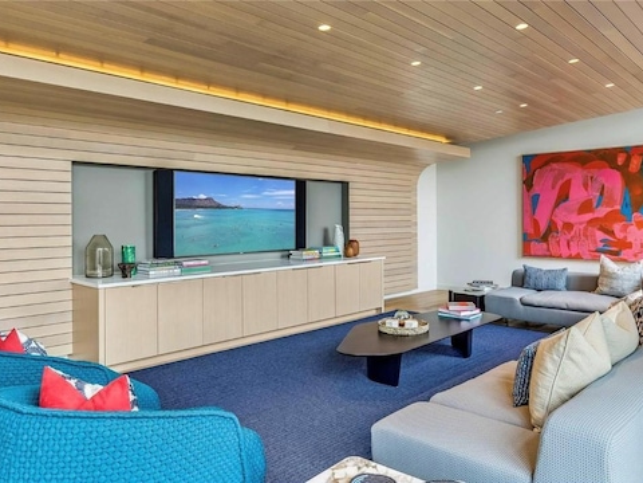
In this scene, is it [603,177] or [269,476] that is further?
[603,177]

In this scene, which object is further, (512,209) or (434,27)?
(512,209)

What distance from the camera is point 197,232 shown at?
17.1ft

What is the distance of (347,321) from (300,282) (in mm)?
934

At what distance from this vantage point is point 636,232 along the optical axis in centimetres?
642

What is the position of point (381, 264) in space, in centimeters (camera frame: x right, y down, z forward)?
(79, 31, 658)

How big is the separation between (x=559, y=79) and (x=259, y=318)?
364 centimetres

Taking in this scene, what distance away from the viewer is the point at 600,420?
160 cm

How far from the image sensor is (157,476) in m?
1.32

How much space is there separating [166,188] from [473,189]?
5.19 metres

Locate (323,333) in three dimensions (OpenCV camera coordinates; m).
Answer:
(0.02, 1.01, 5.47)

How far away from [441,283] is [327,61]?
575cm

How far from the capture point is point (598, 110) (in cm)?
572

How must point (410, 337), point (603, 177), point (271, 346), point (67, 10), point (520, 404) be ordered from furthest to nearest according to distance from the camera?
point (603, 177) > point (271, 346) > point (410, 337) > point (67, 10) > point (520, 404)

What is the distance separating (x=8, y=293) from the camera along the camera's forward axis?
13.4 ft

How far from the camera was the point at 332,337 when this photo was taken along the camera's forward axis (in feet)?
17.3

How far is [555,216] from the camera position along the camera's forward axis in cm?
718

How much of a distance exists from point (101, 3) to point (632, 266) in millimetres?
5456

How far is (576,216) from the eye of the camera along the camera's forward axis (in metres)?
6.97

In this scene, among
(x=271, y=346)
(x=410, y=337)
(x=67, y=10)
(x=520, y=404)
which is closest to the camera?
(x=520, y=404)

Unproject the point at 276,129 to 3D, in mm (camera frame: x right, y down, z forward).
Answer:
(-442, -1107, 4927)

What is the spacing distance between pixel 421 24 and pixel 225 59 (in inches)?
56.1
